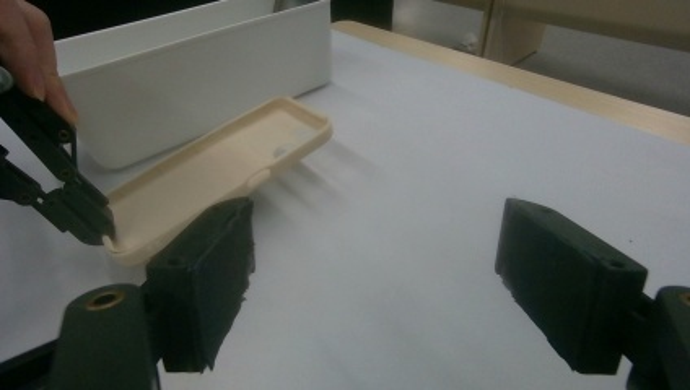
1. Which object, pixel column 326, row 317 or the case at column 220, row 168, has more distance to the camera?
The case at column 220, row 168, by depth.
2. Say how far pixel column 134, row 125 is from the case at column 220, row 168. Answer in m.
Roughly 0.099 m in a straight line.
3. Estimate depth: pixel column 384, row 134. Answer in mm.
It's about 342 mm away.
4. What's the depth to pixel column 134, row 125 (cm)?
I'd estimate 31.0 cm.
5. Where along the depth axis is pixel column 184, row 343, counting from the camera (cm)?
6.6 cm or so.
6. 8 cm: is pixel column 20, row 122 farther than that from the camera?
Yes
